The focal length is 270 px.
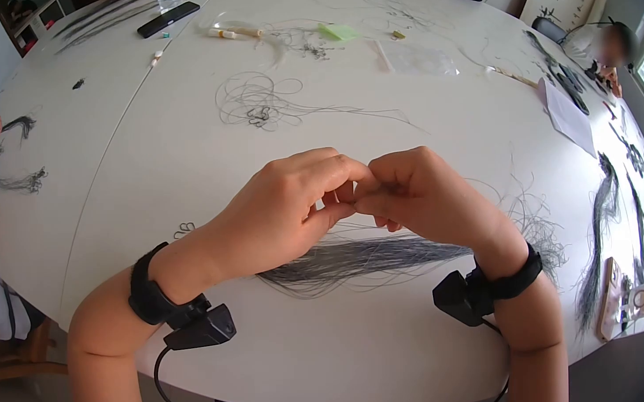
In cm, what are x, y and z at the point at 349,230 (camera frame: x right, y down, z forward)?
(3.1, 3.3, 30.3)

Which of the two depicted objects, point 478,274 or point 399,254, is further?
point 399,254

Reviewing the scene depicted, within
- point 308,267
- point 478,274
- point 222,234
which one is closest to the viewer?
point 222,234

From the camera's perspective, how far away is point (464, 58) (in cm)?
47.4

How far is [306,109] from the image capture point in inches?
14.33

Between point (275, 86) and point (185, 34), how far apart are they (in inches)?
11.86

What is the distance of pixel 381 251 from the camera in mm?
293

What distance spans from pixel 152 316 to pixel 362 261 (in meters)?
0.213

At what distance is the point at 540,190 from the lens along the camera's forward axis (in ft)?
1.144

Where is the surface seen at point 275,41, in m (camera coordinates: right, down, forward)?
(-0.080, -0.294, 0.428)

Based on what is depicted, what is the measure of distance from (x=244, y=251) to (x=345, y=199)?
0.090 meters

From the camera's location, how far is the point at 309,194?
6.46 inches

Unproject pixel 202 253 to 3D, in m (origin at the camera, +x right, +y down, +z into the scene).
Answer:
(-0.080, 0.036, 0.165)

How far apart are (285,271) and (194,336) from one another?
0.385ft

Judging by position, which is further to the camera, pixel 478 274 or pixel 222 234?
pixel 478 274

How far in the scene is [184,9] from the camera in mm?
504

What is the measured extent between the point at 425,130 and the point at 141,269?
38.5cm

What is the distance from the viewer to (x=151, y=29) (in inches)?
18.12

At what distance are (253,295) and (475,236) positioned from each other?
0.716 feet

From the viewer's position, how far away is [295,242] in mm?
177

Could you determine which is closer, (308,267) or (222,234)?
(222,234)

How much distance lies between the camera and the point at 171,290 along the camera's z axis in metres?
0.166

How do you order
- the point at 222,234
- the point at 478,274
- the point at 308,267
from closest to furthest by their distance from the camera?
the point at 222,234
the point at 478,274
the point at 308,267
